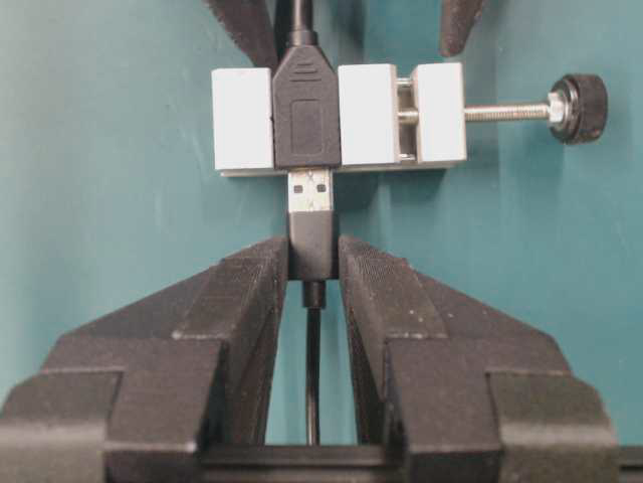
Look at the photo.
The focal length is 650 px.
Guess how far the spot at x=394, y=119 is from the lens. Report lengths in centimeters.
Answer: Estimated at 16.1 centimeters.
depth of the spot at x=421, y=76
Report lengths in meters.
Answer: It's about 0.164 meters away.
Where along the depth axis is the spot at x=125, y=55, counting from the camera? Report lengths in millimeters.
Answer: Roughly 185 millimeters from the viewpoint.
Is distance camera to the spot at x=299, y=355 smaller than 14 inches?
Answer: yes
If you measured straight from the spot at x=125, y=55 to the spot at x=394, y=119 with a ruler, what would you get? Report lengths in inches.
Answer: They're about 3.2 inches apart.
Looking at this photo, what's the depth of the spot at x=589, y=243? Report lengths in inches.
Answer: Somewhere near 7.2 inches.
